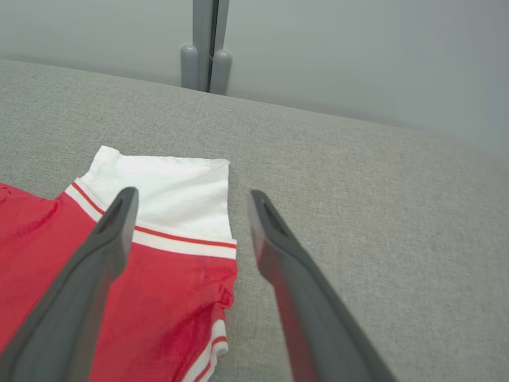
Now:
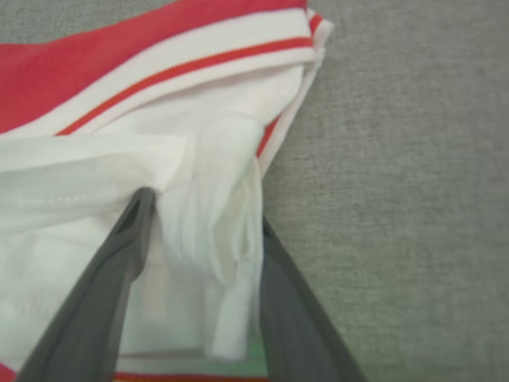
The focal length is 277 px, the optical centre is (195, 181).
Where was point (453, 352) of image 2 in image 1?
out of view
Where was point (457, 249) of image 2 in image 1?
out of view
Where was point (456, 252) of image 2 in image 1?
out of view
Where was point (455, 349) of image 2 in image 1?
out of view
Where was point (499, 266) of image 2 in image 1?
out of view
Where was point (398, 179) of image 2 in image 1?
out of view
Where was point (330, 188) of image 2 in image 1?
out of view
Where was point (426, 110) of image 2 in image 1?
out of view
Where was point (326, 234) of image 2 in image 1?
out of view
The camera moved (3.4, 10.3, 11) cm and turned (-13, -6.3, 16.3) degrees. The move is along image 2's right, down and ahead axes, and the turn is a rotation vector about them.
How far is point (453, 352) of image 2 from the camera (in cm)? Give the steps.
Match in image 1: out of view, so can't triangulate
Estimated depth ~ 7.8 cm
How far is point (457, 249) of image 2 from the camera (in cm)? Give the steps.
Match in image 1: out of view, so can't triangulate
Estimated depth ~ 8.2 cm
